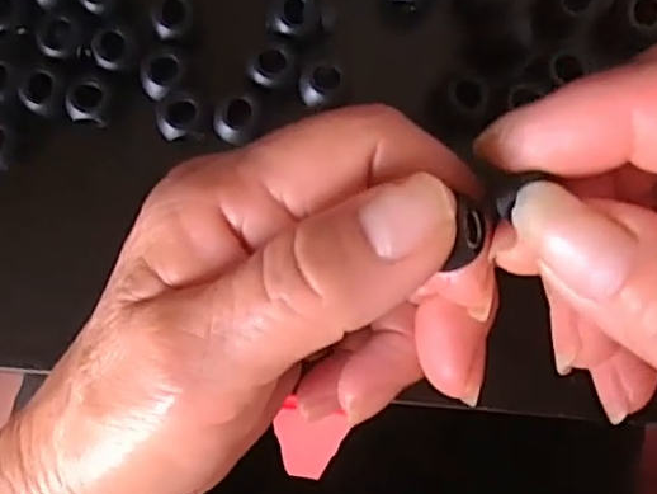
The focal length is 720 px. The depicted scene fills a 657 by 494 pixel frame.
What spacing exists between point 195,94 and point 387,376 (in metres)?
0.097

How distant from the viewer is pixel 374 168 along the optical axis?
0.145 m

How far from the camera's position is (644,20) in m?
0.218

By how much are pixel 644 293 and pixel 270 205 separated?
6.8cm

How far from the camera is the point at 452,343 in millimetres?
161

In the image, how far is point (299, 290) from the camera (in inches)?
5.00

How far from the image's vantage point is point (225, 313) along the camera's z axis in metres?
0.130

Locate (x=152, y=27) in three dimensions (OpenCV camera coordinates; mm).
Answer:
(-51, -64, 207)

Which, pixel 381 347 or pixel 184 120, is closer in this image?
pixel 381 347

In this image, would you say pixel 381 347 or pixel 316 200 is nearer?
pixel 316 200

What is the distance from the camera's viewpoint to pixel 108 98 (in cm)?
20.5

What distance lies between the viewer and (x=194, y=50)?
21.0cm

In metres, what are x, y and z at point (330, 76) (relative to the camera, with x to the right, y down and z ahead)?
(0.000, -0.048, 0.208)

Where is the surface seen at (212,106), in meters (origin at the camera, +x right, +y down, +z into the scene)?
(-0.034, -0.040, 0.206)

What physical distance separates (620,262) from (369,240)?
0.140 feet

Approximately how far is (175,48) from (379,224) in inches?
4.31

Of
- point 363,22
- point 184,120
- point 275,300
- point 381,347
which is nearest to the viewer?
point 275,300

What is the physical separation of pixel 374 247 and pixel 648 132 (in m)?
0.048

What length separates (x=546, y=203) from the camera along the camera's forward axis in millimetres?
134

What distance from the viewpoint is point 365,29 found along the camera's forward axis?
0.226 m

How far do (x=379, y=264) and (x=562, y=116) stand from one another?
4.1 cm

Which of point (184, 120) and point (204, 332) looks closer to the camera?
point (204, 332)

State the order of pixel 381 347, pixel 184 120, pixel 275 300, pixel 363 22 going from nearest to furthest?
pixel 275 300 → pixel 381 347 → pixel 184 120 → pixel 363 22
